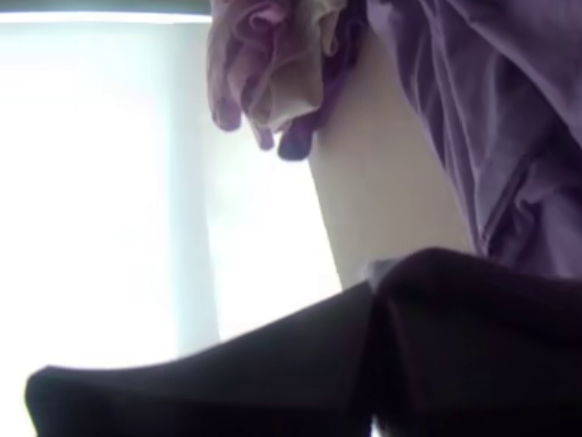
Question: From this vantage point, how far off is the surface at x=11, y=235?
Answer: 27.6 in

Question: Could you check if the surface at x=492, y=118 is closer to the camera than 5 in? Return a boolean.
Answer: False

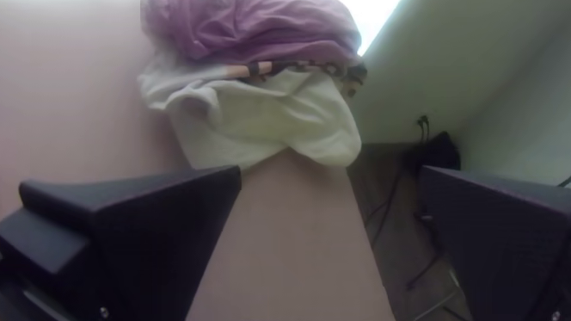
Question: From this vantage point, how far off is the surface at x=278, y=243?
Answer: 13.5 in

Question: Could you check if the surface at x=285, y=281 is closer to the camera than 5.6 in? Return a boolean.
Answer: False

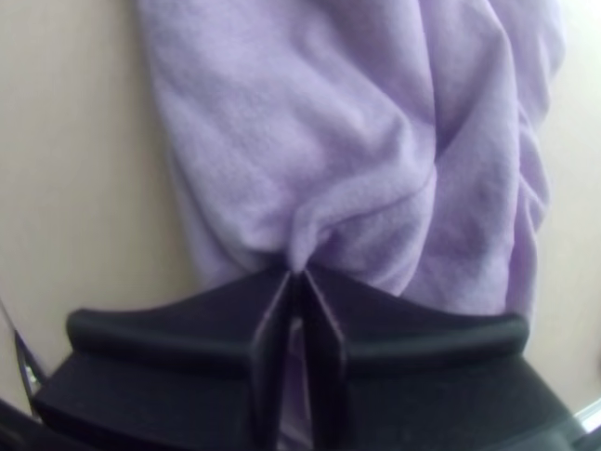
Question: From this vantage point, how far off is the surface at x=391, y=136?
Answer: 3.9 in

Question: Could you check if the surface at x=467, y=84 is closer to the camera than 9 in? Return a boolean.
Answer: True

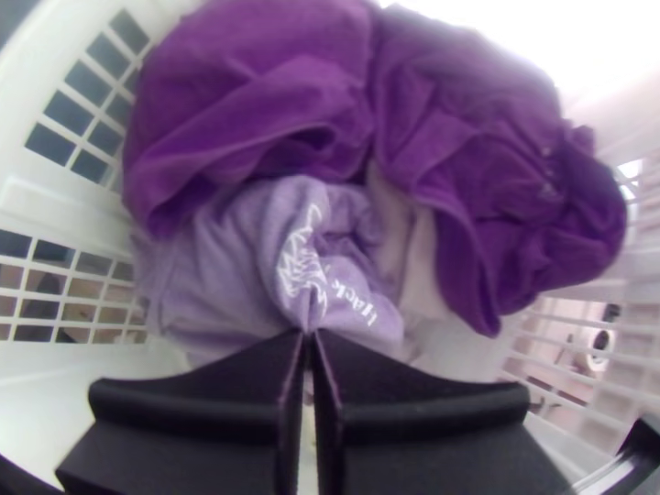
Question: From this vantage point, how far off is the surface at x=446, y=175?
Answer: 7.1 in

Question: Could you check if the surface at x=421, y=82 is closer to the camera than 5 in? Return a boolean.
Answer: False

